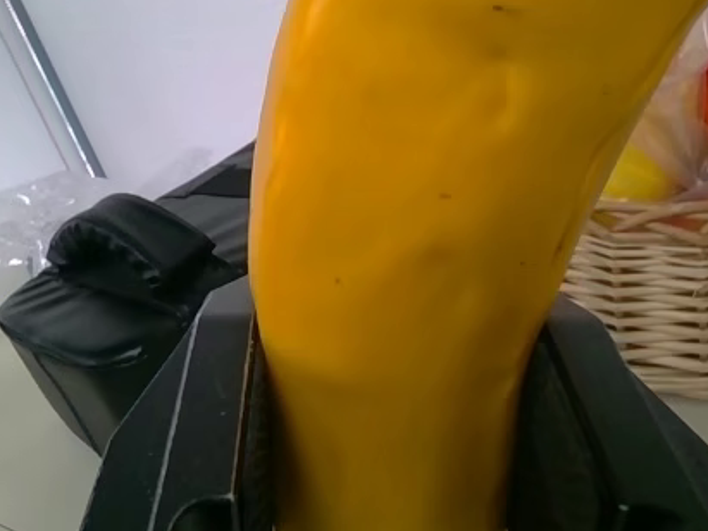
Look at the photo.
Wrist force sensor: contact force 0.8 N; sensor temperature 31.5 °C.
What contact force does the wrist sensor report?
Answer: The wrist sensor reports a contact force of 0.8 N.
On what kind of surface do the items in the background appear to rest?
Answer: A plain, pale surface.
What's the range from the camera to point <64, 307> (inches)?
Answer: 16.2 in
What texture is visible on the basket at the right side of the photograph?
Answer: The basket has a woven wicker texture.
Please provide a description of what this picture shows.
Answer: A smooth, glossy yellow object is seen close up between the black jaws of a gripper, with a wicker basket to the right and clear plastic to the left on a pale surface.
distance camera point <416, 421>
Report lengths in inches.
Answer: 2.7 in
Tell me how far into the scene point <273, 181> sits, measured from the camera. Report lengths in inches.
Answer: 2.5 in
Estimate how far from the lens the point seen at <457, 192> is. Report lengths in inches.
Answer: 2.3 in
